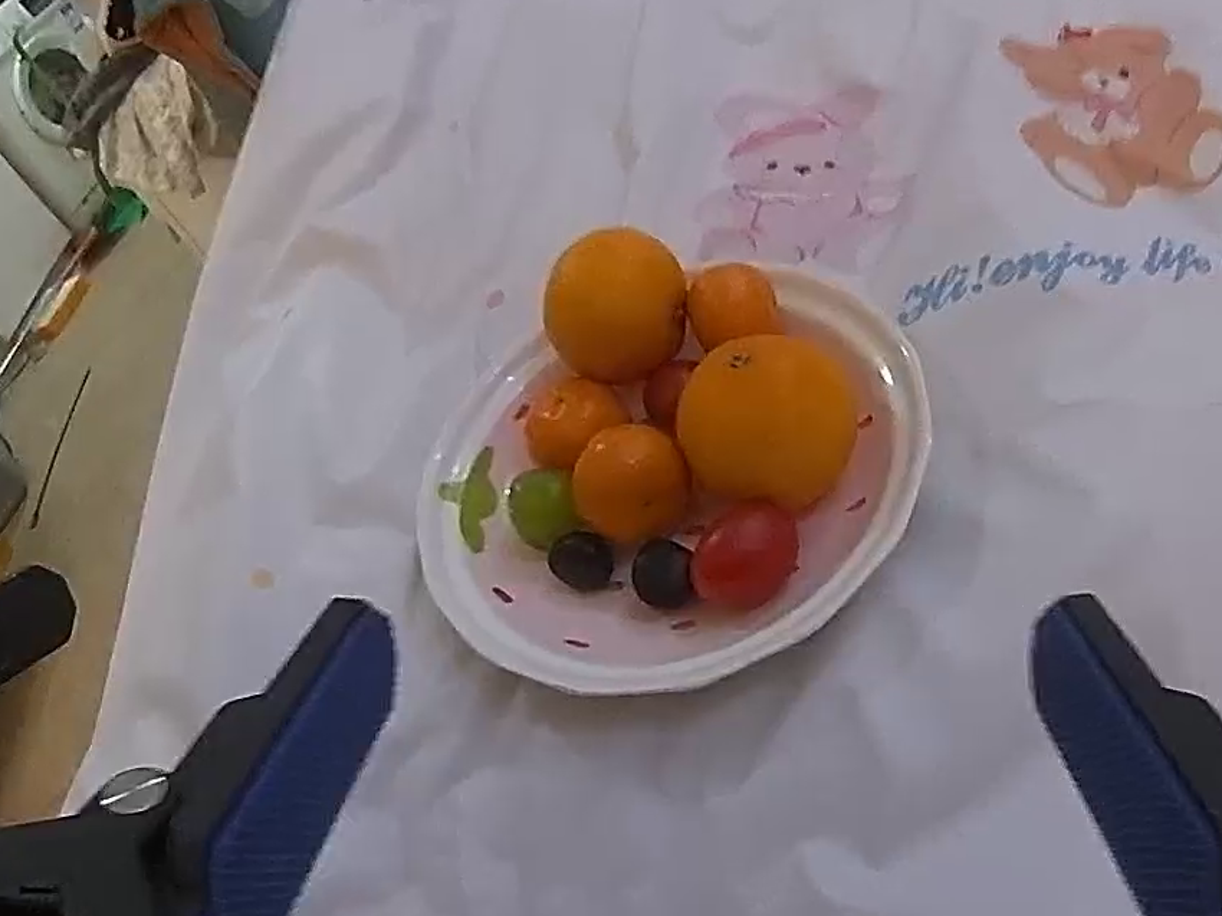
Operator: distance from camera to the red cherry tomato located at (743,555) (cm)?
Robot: 28.2 centimetres.
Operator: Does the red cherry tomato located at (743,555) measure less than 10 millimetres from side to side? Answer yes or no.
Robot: No.
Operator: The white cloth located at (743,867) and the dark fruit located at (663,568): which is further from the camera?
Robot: The dark fruit.
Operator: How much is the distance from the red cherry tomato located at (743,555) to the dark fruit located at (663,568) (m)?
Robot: 0.032 metres.
